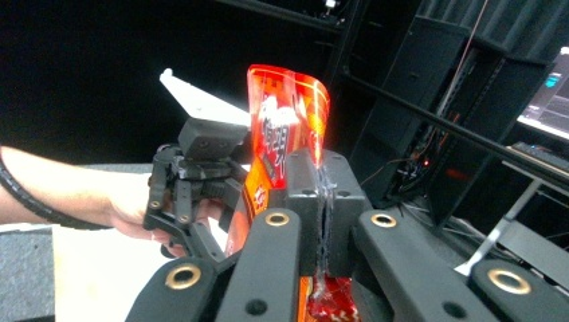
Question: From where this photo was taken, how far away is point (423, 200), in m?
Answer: It's about 2.18 m away.

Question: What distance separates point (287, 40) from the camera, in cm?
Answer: I'd estimate 141 cm.

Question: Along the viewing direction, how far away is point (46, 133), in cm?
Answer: It's 112 cm away.

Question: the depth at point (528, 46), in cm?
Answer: Roughly 169 cm.

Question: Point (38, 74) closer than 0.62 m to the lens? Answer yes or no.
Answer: no

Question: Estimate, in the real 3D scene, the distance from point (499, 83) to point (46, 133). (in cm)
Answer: About 224 cm apart.

